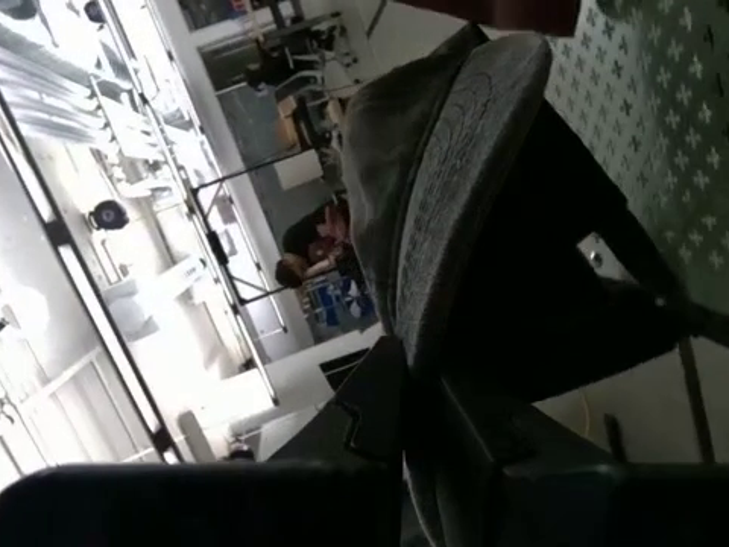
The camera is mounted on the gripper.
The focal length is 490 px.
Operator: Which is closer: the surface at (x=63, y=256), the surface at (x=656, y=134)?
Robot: The surface at (x=656, y=134)
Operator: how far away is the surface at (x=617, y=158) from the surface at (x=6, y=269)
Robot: 3.3 m
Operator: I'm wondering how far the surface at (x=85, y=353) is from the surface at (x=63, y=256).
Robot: 1.1 m
